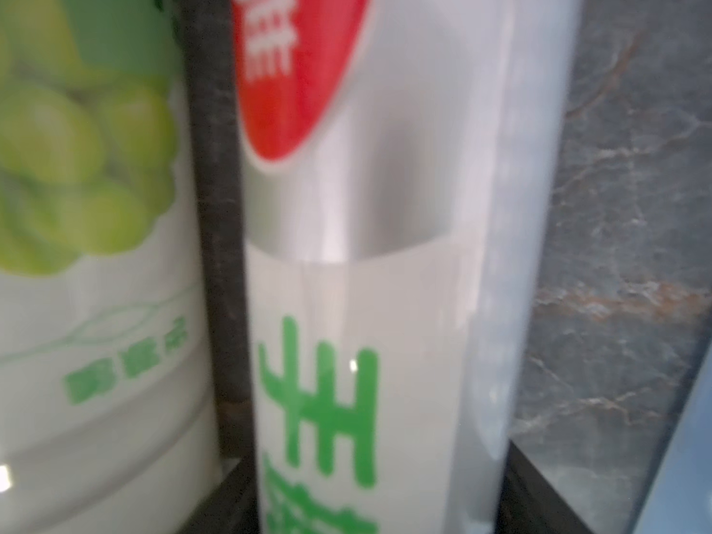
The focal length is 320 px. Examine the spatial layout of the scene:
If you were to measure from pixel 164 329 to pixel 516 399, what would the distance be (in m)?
0.090

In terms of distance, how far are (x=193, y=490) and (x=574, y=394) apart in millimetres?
100

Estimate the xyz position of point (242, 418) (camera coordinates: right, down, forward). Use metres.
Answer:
(-0.033, 0.042, 0.099)

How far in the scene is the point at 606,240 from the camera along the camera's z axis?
0.079 m

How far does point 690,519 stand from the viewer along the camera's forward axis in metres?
0.078

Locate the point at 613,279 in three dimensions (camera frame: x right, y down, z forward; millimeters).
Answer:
(68, 3, 81)

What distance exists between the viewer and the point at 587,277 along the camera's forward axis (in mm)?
82

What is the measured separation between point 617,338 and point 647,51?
67 millimetres

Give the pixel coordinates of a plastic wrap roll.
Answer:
[361, 261]

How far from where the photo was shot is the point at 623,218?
7.8cm

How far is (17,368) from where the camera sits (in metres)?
0.045

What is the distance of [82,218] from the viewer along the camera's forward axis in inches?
1.78

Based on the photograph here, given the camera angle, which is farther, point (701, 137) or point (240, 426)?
point (240, 426)

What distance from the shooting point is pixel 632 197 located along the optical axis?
7.6 cm

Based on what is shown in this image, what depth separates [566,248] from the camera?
80 mm

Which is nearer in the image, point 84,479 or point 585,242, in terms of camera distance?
point 84,479

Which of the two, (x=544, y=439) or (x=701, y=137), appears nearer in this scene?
(x=701, y=137)

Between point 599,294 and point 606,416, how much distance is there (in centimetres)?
3.7
